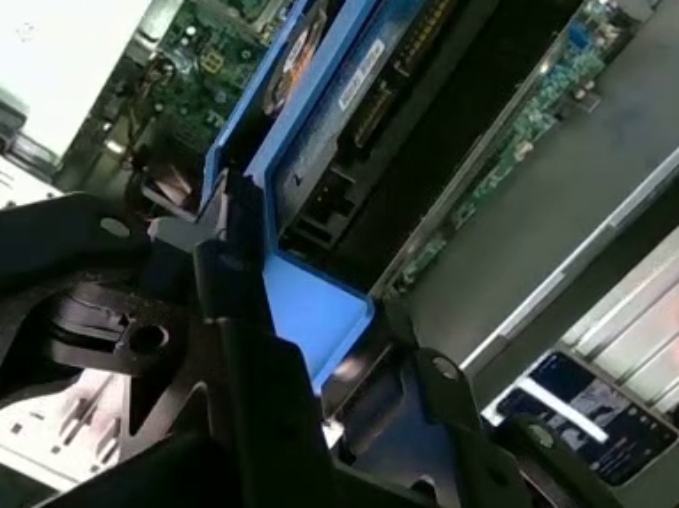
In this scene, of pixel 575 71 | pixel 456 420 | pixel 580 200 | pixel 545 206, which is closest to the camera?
pixel 456 420

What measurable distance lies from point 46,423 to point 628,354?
19.31 inches

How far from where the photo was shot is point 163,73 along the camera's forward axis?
446 millimetres

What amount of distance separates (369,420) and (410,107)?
0.190 feet

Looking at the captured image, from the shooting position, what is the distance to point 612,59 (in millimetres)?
474

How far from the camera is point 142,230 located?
11.0 centimetres

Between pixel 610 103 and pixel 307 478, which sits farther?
pixel 610 103

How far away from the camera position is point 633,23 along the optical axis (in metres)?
0.468

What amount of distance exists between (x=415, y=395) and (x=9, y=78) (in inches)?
10.53

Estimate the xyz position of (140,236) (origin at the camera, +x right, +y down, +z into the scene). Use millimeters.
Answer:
(-31, -3, 108)

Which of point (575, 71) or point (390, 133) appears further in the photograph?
point (575, 71)

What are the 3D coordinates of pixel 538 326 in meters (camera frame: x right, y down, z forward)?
(0.101, 0.038, 0.375)

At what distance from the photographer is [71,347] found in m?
0.100

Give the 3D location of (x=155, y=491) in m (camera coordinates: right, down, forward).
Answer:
(-0.020, 0.026, 0.072)

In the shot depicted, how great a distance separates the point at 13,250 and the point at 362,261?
0.237 feet

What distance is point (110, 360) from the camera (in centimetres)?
10.4

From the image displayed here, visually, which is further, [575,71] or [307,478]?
[575,71]

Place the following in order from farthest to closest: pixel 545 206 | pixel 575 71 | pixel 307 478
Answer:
pixel 575 71 > pixel 545 206 > pixel 307 478

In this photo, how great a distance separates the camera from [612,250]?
359mm

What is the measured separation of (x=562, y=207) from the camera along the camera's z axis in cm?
40.8

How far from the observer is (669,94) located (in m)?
0.396
